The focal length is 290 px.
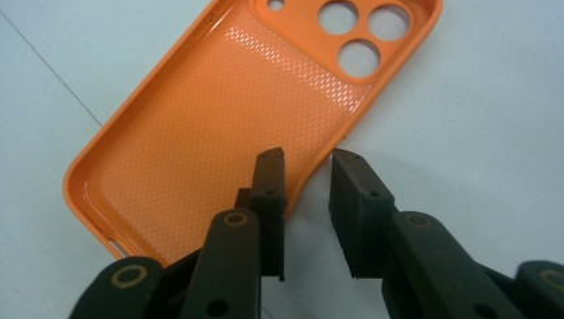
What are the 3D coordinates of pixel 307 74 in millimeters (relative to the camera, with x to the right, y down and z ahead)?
(10, -35, 120)

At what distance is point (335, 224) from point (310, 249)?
0.078 feet

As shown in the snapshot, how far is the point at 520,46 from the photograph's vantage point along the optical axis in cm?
11.5

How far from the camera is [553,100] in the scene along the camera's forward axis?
0.110 m

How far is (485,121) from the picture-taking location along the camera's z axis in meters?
0.111

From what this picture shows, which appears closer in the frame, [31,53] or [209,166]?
[209,166]

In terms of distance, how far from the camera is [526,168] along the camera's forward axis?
107 millimetres

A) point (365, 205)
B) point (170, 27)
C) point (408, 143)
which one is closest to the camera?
point (365, 205)

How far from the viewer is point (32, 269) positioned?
0.120 metres

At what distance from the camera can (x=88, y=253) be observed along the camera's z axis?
4.69 inches

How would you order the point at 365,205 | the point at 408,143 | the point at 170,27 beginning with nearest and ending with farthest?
the point at 365,205 < the point at 408,143 < the point at 170,27

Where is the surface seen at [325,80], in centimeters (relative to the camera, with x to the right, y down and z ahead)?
(1.7, -3.2, 11.9)

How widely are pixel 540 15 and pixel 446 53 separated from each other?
3.9 centimetres

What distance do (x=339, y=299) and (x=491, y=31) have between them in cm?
12.1

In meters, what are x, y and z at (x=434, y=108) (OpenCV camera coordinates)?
(0.059, -0.020, 0.114)

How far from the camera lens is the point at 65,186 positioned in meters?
0.113

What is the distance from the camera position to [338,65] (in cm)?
12.0

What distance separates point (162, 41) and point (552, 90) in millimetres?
161

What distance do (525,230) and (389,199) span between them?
71 millimetres

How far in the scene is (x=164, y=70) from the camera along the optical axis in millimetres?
121

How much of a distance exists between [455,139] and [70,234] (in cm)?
16.0

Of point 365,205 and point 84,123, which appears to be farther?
point 84,123

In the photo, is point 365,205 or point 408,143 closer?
point 365,205
